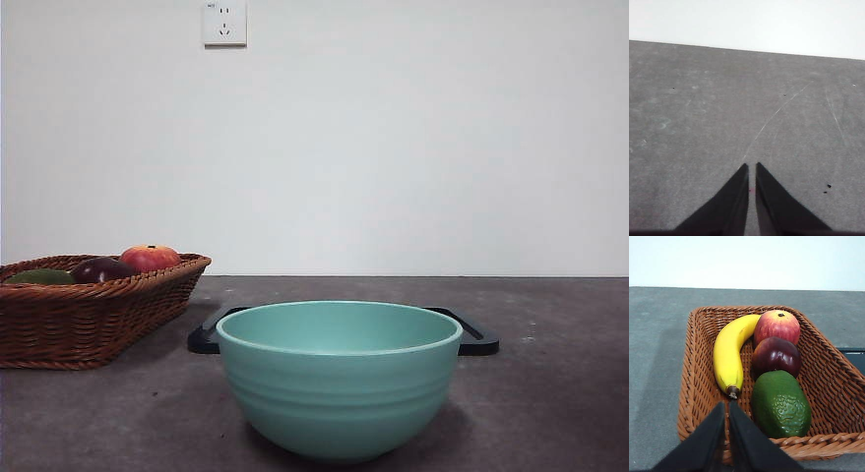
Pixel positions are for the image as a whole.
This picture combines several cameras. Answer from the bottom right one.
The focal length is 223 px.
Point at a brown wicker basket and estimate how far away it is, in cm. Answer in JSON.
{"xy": [696, 383], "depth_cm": 23.5}
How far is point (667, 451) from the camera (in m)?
0.228
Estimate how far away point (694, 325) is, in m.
0.336
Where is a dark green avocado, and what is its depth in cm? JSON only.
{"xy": [781, 404], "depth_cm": 21.0}
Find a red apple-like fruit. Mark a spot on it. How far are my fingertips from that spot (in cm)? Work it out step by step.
Where the fingertips would meet: at (728, 407), depth ≈ 12.3 cm
Red apple-like fruit: at (777, 326), depth ≈ 32.1 cm
Ahead = object depth - fingertip depth = 32.1 - 12.3 = 19.8 cm
Right of the fingertips ≈ 7.2 cm
Down from the fingertips ≈ -7.0 cm
Distance = sqrt(ahead^2 + right^2 + down^2) = sqrt(19.8^2 + 7.2^2 + (-7.0)^2) = 22.2 cm
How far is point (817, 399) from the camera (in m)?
0.281
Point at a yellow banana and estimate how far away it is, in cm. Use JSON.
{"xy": [729, 354], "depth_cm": 29.1}
